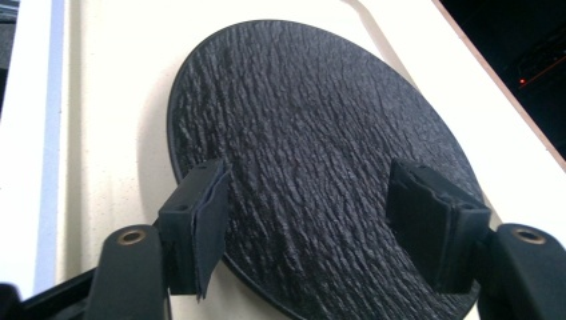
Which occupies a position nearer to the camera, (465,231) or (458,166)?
(465,231)

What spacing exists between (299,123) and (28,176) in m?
0.133

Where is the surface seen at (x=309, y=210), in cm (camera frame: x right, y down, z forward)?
(1.4, 2.6, 14.9)

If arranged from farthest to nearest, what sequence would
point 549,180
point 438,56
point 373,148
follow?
point 438,56, point 549,180, point 373,148

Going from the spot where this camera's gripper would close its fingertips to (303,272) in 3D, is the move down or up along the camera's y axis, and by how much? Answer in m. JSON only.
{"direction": "down", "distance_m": 0.042}

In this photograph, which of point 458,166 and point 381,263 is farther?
point 458,166

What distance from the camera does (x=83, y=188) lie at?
4.78 inches

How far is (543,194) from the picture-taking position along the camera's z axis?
0.291m

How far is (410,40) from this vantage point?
34.8cm

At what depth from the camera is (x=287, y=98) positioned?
18.4cm

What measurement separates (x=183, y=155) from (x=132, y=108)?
0.051 m

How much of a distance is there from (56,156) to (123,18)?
3.98 inches

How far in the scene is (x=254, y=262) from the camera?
0.381ft

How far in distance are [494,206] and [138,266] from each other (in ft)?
0.924

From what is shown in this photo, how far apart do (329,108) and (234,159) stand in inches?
3.38

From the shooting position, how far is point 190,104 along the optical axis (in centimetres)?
13.9

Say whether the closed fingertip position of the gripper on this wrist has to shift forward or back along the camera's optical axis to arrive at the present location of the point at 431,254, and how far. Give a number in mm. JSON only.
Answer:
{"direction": "back", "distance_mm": 37}

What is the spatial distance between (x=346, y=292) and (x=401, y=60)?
0.231m

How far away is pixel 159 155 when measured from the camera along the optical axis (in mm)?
143

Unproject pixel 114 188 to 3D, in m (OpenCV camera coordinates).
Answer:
(-0.074, 0.013, 0.127)

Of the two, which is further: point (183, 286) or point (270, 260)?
point (270, 260)

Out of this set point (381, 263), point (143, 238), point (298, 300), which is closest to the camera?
point (143, 238)

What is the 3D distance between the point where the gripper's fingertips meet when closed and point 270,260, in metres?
0.039

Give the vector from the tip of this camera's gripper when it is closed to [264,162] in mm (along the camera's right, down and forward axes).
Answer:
(-18, -5, 40)

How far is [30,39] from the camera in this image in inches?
5.74

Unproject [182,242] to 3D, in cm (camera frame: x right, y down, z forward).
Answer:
(-2.3, 1.9, 6.5)

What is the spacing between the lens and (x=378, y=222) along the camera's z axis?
6.41 inches
